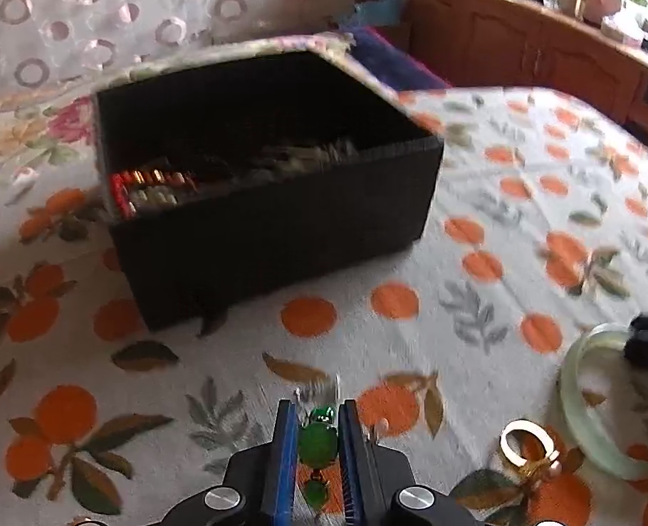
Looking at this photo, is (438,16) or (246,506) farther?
(438,16)

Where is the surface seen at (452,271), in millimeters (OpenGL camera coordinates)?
(58, -3, -192)

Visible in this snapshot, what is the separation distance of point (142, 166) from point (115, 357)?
116 mm

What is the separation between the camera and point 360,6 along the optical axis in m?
1.593

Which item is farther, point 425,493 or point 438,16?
point 438,16

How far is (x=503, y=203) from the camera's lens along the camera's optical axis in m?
0.232

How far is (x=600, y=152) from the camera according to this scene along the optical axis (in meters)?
0.302

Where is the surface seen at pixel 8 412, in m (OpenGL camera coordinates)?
(-0.121, -0.054, -0.129)

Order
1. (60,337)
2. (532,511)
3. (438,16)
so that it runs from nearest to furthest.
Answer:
(532,511) < (60,337) < (438,16)

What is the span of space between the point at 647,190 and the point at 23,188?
444 millimetres

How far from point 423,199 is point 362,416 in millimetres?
92

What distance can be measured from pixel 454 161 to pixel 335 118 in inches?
3.19

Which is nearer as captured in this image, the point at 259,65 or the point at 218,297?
the point at 218,297

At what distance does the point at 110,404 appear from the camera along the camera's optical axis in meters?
0.137

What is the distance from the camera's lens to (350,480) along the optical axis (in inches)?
3.23

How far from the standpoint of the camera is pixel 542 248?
0.208 m

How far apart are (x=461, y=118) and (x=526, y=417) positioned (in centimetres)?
23.5

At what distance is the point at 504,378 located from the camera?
15.3 cm

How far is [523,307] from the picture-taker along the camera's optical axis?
0.179 m

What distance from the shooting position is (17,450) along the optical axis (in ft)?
0.390

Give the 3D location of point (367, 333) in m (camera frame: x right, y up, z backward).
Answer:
(0.017, -0.027, -0.166)

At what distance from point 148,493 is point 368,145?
178mm

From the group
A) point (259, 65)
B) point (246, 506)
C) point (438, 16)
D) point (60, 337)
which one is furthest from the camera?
point (438, 16)
